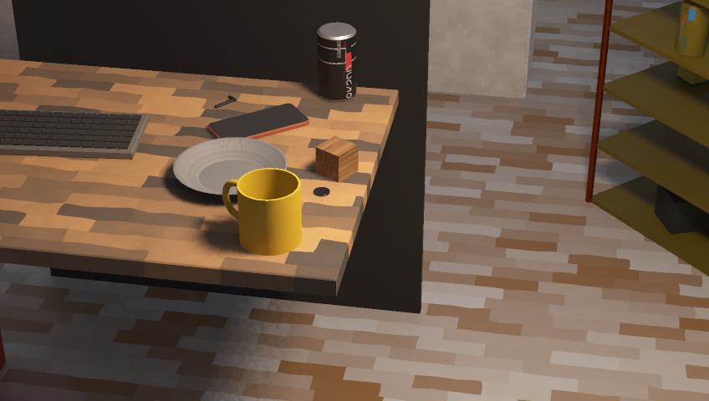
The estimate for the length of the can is 0.13 meters.
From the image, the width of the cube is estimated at 0.06 meters.
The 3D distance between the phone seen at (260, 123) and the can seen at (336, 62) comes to 0.17 meters.
